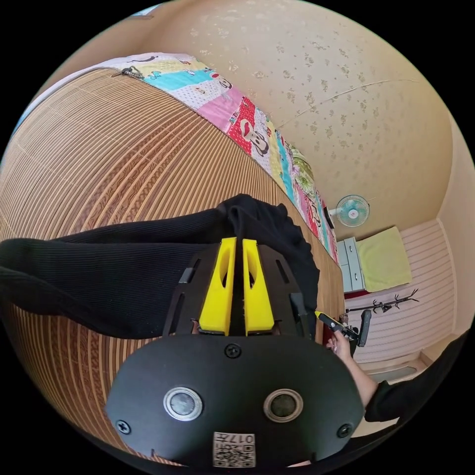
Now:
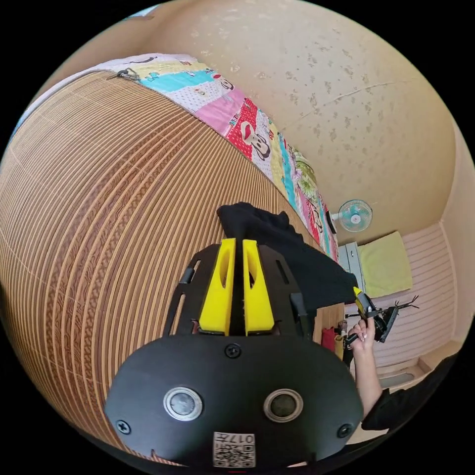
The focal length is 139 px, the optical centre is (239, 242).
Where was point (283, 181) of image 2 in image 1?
[281, 176]
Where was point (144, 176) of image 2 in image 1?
[154, 167]
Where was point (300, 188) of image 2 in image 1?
[298, 183]
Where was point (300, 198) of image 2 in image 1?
[298, 193]
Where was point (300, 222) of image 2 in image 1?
[298, 216]
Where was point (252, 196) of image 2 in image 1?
[252, 189]
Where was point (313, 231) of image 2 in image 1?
[312, 225]
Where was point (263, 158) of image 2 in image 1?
[262, 154]
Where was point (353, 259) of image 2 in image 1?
[351, 254]
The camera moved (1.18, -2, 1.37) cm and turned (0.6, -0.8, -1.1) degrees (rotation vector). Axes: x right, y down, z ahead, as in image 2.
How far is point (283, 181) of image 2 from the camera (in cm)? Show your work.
Match in image 1: (281, 176)
Lens distortion: too large to triangulate
Depth by eye: about 58.7 cm
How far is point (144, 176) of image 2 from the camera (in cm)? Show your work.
Match in image 1: (154, 167)
Lens distortion: too large to triangulate
Depth by eye: about 16.3 cm
